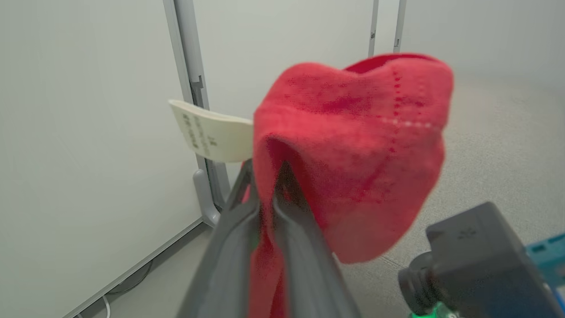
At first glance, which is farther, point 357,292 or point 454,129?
point 454,129

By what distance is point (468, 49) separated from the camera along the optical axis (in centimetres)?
116.9

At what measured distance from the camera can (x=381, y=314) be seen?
0.406 m

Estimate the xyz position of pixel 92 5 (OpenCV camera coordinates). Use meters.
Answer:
(-0.350, -0.281, 0.475)

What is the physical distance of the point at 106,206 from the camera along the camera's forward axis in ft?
2.022

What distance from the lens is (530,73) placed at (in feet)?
3.468

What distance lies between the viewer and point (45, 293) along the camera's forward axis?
562mm

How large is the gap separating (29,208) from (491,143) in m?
0.952

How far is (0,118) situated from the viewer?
0.424 metres

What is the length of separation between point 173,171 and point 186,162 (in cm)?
4.3

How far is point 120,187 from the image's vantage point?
0.628 metres

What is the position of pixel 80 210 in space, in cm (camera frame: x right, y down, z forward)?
(-43.0, 11.1, 57.1)

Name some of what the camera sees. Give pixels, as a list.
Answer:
- white care label [211, 136]

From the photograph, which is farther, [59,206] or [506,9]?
[506,9]

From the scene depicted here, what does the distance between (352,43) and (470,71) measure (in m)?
0.530

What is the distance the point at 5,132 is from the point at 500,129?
1024 mm

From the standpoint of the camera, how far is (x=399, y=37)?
1.350 metres

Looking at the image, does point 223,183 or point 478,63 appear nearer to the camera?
point 223,183
